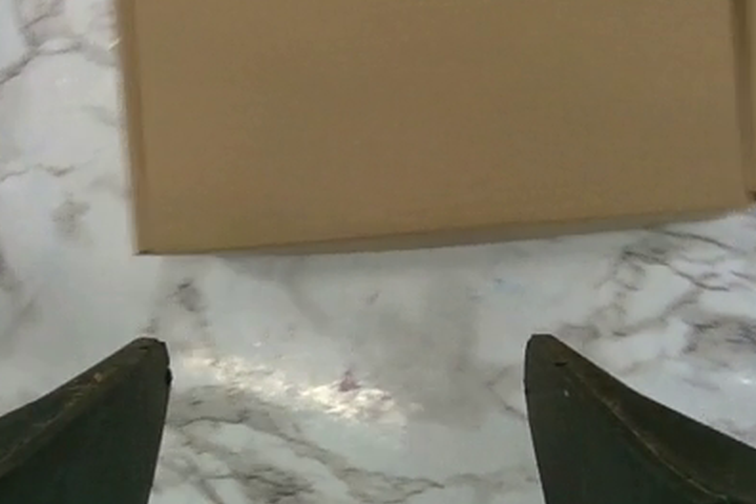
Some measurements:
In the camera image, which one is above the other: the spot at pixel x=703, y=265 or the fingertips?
the spot at pixel x=703, y=265

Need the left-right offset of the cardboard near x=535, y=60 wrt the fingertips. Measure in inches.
right 2

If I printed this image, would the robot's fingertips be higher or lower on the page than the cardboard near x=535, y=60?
lower

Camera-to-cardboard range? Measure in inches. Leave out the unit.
8

